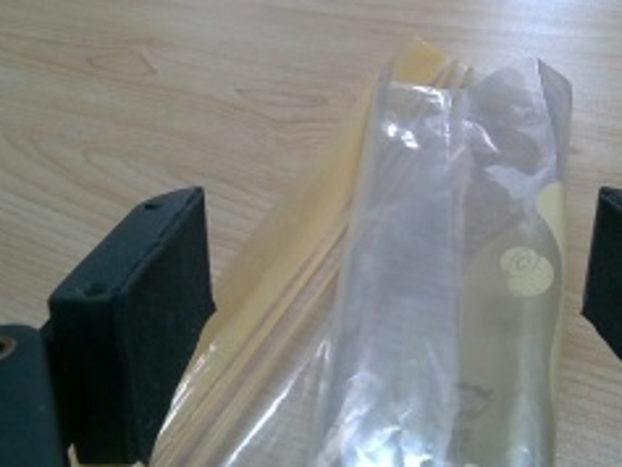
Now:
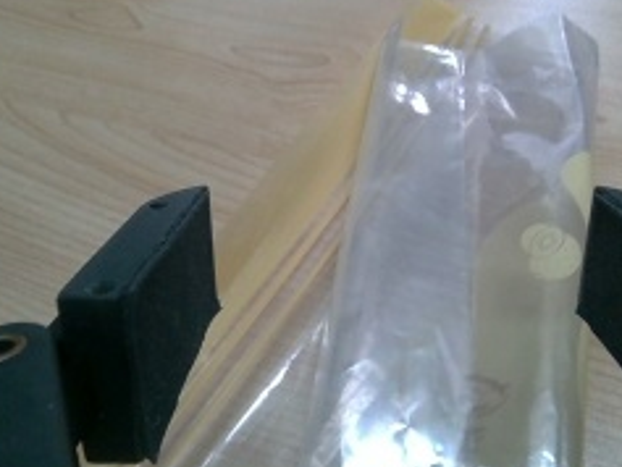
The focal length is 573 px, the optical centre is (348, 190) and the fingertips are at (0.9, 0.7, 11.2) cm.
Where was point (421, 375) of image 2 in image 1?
[413, 384]
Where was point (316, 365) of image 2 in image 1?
[319, 377]
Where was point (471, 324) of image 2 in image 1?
[457, 337]
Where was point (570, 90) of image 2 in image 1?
[545, 126]
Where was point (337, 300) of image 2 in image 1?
[338, 318]
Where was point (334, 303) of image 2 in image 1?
[335, 321]
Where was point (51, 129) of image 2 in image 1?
[75, 168]
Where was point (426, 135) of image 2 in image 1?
[416, 168]
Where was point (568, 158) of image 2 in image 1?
[542, 188]
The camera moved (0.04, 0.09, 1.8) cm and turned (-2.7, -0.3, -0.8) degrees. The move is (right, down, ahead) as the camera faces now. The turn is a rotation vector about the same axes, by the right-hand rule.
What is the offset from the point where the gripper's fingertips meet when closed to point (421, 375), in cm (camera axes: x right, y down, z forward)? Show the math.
Match in image 1: (413, 384)
Lens distortion: small
Without the rotation = (413, 384) rotated by (2.7, 0.3, 0.8) degrees = (413, 355)
Shift in y = 355 - 375 = -20 px
Pixels from centre = 355 - 190 = 165 px
Depth = (focal length * move down - pixels from centre * move ahead) / shift = (573 * 0.09 - 165 * 1.8) / (-20) = (51.57 - 297) / (-20) = -245.43 / (-20) = 12.3 cm
Right of the camera = (x - centre x) * depth / focal length = (421 - 348) * 12.3 / 573 = 1.6 cm
Down from the camera = (y - centre y) * depth / focal length = (375 - 190) * 12.3 / 573 = 4.0 cm
Offset = (right, down, depth) - fingertips = (1.6, 4.0, 12.3) - (0.9, 0.7, 11.2) = (0.7, 3.3, 1.1) cm
Would the fingertips close on that exact spot? no
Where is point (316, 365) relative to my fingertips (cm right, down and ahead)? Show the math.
Match in image 1: (319, 377)
Lens distortion: small
Without the rotation = (319, 377) rotated by (2.7, 0.3, 0.8) degrees = (320, 347)
Shift in y = 347 - 365 = -18 px
Pixels from centre = 347 - 190 = 157 px
Depth = (focal length * move down - pixels from centre * move ahead) / shift = (573 * 0.09 - 157 * 1.8) / (-18) = (51.57 - 282.6) / (-18) = -231.03 / (-18) = 12.8 cm
Right of the camera = (x - centre x) * depth / focal length = (316 - 348) * 12.8 / 573 = -0.7 cm
Down from the camera = (y - centre y) * depth / focal length = (365 - 190) * 12.8 / 573 = 3.9 cm
Offset = (right, down, depth) - fingertips = (-0.7, 3.9, 12.8) - (0.9, 0.7, 11.2) = (-1.6, 3.2, 1.6) cm
Would the fingertips close on that exact spot? no
